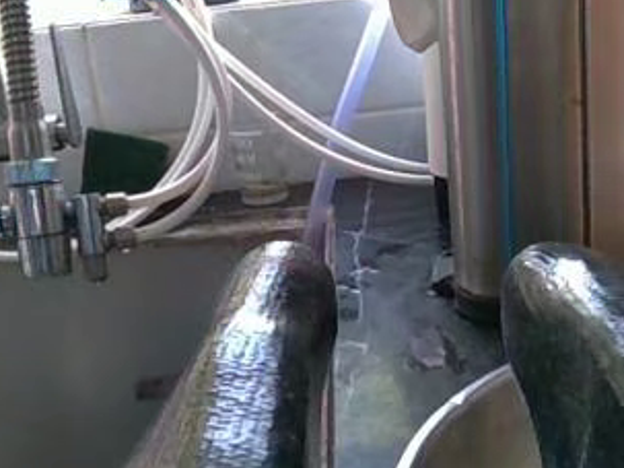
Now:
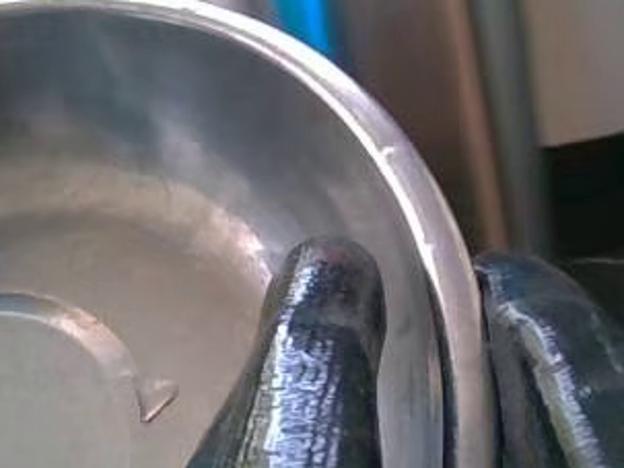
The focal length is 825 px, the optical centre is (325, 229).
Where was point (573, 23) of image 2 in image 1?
out of view
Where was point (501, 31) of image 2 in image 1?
out of view
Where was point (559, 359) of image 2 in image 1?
on the gripper
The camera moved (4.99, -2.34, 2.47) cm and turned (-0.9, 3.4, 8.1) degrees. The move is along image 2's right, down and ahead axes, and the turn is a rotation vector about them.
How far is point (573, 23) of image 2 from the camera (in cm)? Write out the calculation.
Same point in image 1: out of view, so can't triangulate
Depth by eye ≈ 37.8 cm
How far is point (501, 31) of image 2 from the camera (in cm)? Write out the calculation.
Same point in image 1: out of view, so can't triangulate
Depth by eye ≈ 27.5 cm
